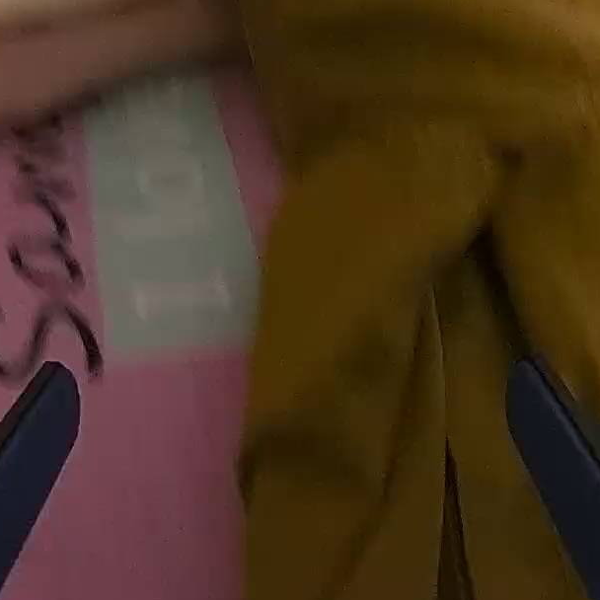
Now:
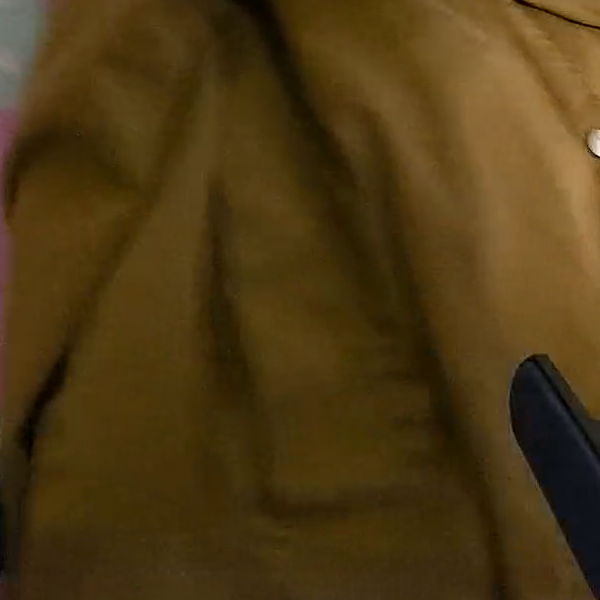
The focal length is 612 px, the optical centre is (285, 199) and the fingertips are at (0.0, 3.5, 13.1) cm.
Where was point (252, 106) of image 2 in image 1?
[474, 356]
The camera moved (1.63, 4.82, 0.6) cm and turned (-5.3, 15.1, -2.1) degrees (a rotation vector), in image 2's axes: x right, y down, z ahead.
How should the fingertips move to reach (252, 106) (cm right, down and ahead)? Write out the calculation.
Match in image 1: (474, 356)
Lens distortion: significant, but it mostly cancels in the depth
With the camera's turn undone = (474, 356) rotated by (5.3, -15.1, 2.1) degrees = (301, 295)
Parallax in y = 295 - 106 = 189 px
Pixels from centre = 295 - 199 = 96 px
Depth = (focal length * move down - pixels from centre * move ahead) / parallax = (612 * 4.82 - 96 * 0.6) / 189 = (2949.84 - 57.6) / 189 = 2892.24 / 189 = 15.3 cm
Right of the camera = (x - centre x) * depth / focal length = (252 - 285) * 15.3 / 612 = -0.8 cm
Down from the camera = (y - centre y) * depth / focal length = (106 - 199) * 15.3 / 612 = -2.3 cm
From the fingertips = (right, down, depth) - fingertips = (-0.8, -2.3, 15.3) - (0.0, 3.5, 13.1) = (-0.8, -5.8, 2.2) cm
Between the fingers? no
